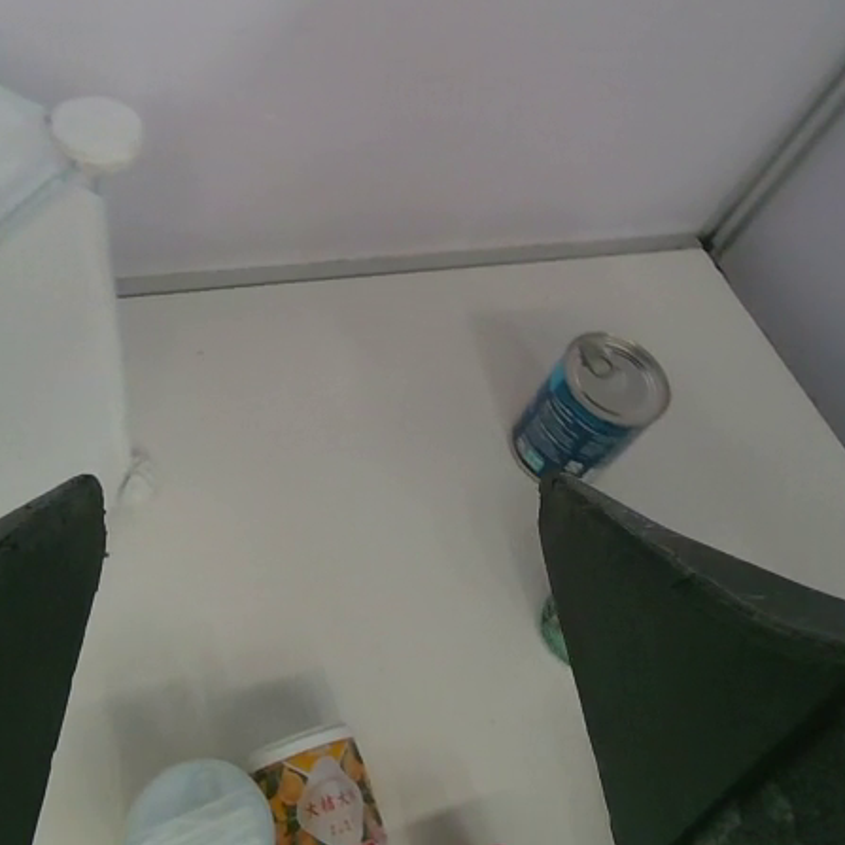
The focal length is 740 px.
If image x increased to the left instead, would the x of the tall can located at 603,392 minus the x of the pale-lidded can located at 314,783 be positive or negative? negative
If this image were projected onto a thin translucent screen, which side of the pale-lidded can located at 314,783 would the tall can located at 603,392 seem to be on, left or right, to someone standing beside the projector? right
